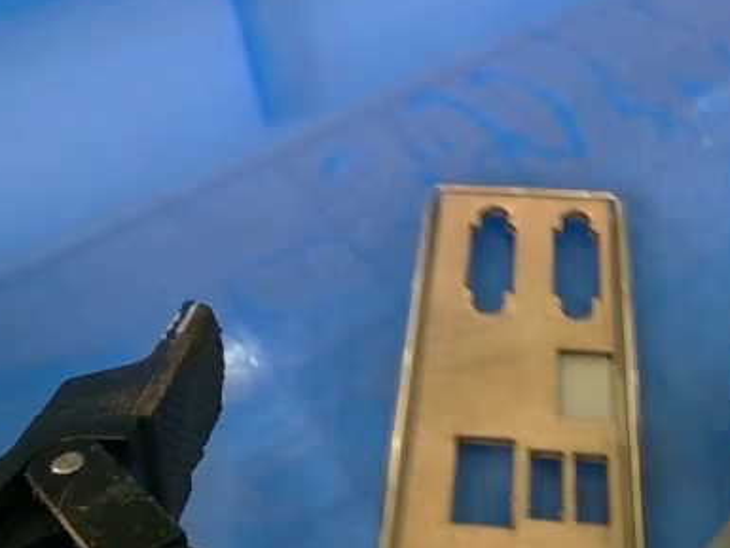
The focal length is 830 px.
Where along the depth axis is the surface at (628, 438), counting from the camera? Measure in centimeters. 17.3
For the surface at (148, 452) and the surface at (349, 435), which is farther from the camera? surface at (349, 435)
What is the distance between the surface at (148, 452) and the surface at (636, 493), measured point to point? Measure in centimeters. 9.9
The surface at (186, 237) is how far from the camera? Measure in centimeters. 23.4
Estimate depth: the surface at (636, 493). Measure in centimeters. 16.5
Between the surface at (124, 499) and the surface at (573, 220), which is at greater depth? surface at (573, 220)
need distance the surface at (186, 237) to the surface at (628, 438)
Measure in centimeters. 13.0
